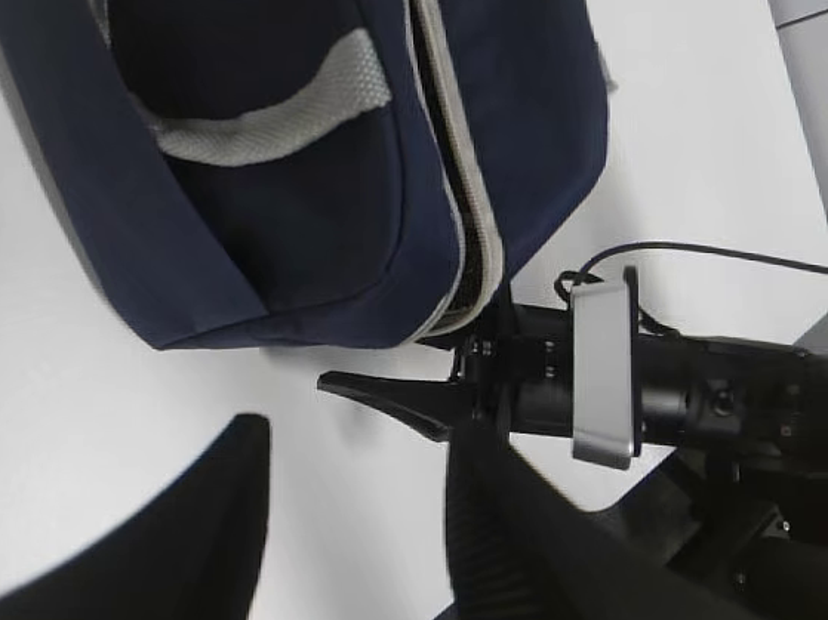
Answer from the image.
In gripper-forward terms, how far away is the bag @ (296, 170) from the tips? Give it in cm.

10.4

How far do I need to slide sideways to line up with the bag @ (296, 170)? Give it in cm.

1.9 to the left

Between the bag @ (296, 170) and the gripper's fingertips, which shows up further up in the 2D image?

the bag @ (296, 170)

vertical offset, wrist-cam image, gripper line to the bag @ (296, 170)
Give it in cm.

3.5 up

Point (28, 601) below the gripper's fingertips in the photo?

yes

